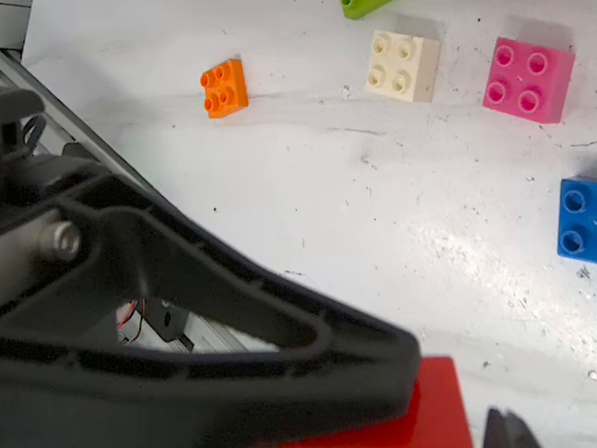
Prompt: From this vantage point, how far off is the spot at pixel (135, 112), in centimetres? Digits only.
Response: 51.3

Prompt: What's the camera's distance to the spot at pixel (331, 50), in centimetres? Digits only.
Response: 36.1

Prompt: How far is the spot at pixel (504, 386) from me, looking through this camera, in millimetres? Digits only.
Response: 305

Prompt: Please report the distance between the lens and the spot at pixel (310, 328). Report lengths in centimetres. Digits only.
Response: 9.9

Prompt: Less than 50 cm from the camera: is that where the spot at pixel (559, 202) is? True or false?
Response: true

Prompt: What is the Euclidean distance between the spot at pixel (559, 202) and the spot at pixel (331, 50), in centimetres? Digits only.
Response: 16.8

